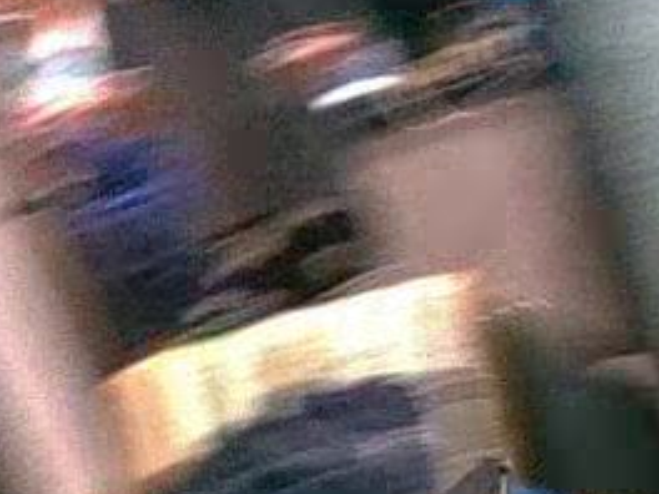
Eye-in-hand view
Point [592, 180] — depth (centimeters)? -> 45.6 cm
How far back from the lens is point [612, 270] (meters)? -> 0.457 m
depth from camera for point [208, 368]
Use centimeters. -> 90.2 cm
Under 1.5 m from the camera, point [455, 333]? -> yep
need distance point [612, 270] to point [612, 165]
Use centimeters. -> 4.8 cm
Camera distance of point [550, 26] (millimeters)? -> 452 mm
